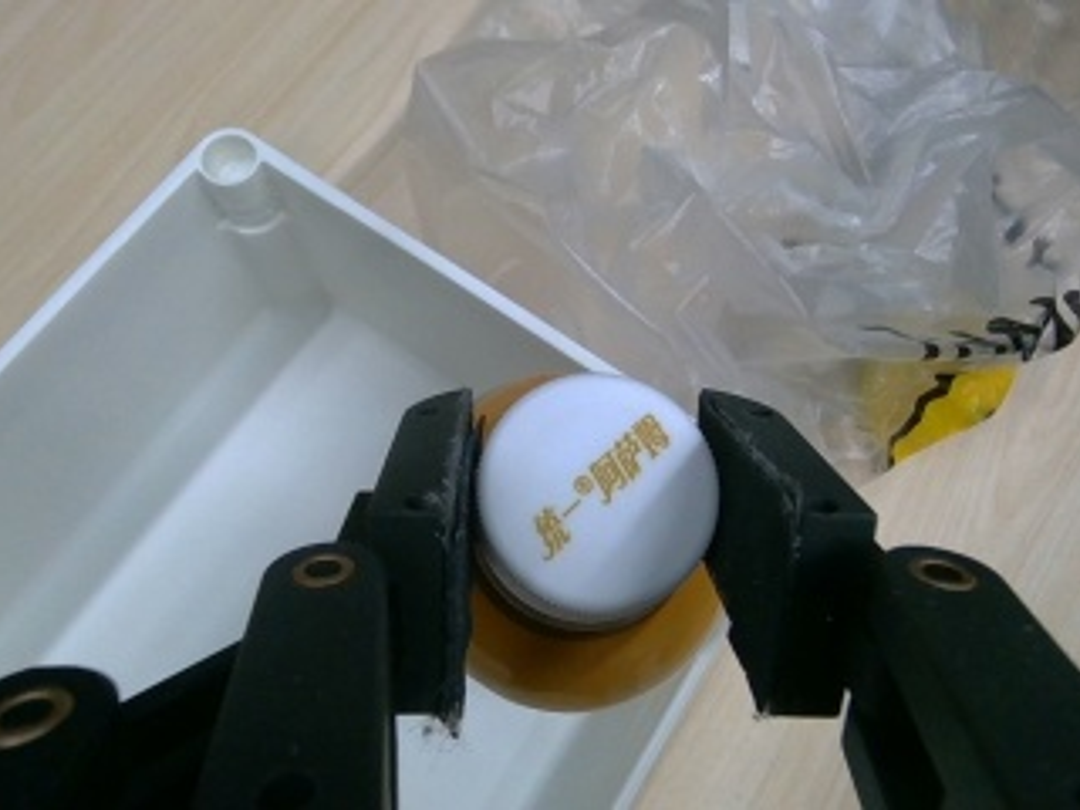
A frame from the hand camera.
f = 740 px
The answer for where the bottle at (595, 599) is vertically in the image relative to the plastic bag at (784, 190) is down.
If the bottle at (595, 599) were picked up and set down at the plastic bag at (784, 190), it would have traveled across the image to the right.
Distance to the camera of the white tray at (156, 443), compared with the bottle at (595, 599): farther.
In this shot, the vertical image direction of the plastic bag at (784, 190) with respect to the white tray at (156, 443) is up.
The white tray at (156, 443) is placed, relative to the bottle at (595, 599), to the left in this shot.
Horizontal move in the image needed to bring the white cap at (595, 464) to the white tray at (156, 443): left.
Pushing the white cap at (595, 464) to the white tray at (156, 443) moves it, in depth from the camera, farther
